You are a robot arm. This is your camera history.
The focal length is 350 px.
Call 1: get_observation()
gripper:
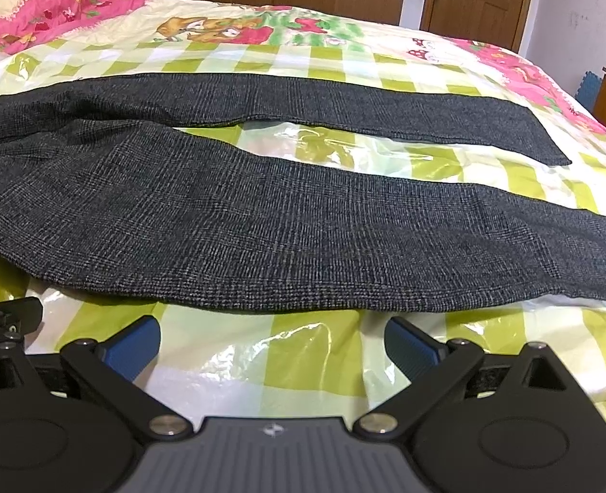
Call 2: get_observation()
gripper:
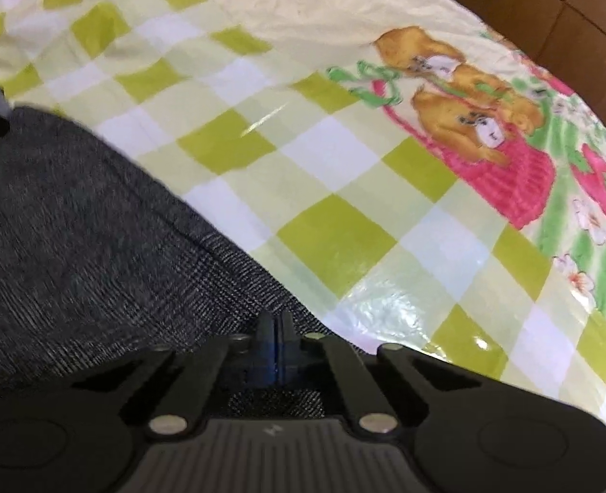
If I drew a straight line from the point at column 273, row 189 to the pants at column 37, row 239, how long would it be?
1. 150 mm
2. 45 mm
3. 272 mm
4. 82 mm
1.

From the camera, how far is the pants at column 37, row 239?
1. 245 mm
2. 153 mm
2.

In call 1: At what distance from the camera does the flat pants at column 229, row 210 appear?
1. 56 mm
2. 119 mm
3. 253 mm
3.

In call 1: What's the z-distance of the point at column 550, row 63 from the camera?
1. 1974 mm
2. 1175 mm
1.

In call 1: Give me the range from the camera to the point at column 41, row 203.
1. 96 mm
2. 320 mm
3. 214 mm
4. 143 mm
3.

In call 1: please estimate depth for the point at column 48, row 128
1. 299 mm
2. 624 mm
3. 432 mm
1.

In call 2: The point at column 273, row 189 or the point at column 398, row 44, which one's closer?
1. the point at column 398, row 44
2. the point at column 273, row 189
2.

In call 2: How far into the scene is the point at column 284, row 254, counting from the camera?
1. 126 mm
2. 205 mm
2.

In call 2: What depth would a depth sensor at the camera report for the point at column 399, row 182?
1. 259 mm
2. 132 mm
1.

